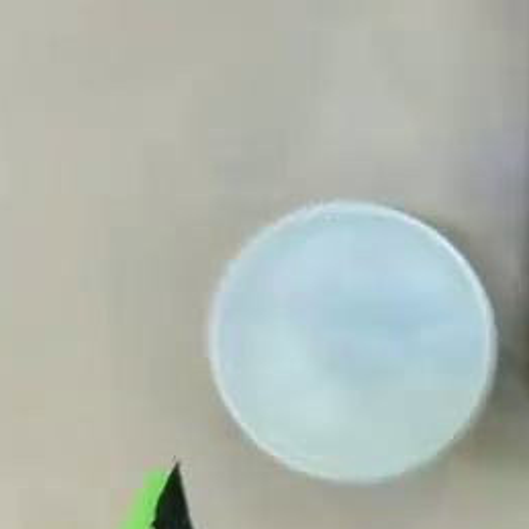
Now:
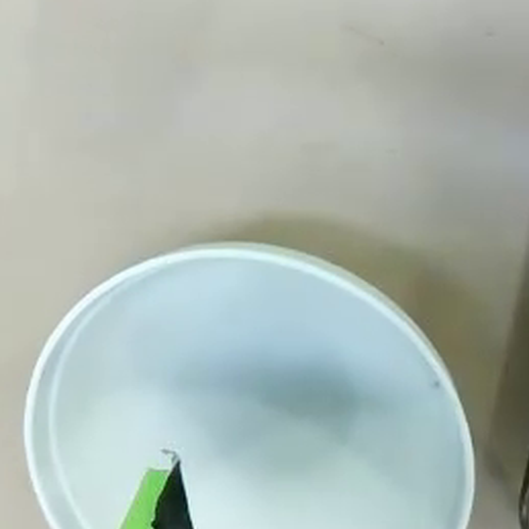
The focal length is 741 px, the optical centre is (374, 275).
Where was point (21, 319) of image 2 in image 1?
[190, 301]
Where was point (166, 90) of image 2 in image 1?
[282, 143]
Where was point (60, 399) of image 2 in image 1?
[231, 326]
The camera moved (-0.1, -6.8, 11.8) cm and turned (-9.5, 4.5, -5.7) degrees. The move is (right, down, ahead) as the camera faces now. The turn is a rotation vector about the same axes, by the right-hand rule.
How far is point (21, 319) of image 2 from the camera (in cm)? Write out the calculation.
In image 1: (190, 301)
Lens distortion: too large to triangulate
Estimated depth ~ 21.6 cm
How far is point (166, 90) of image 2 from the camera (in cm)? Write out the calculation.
In image 1: (282, 143)
Lens distortion: too large to triangulate
Estimated depth ~ 19.8 cm
